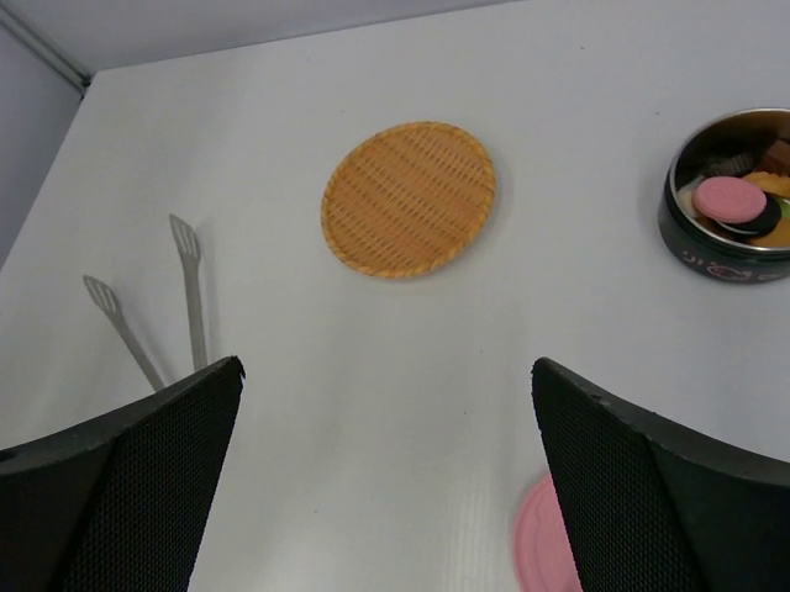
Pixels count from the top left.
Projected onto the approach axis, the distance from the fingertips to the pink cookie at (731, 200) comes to 19.4cm.
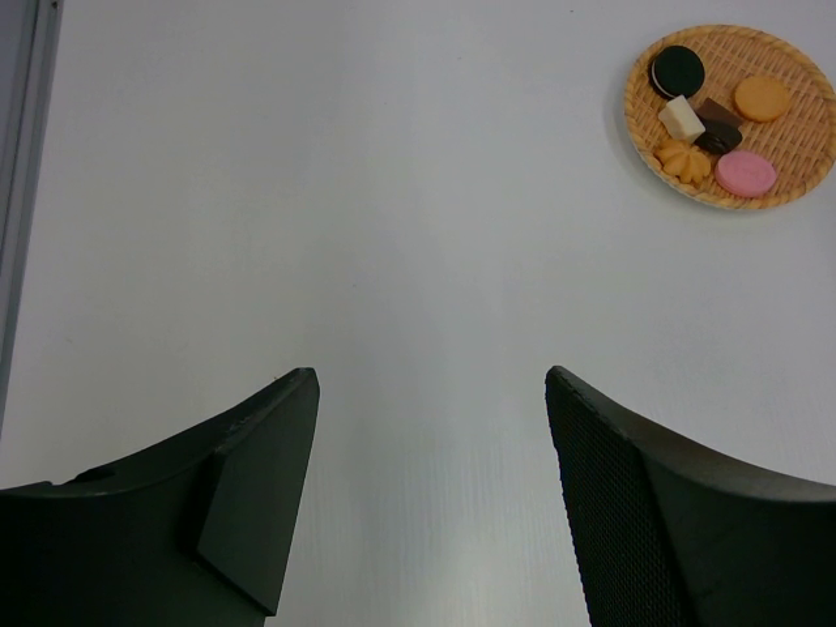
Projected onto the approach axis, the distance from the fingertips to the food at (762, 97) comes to 33.2cm.
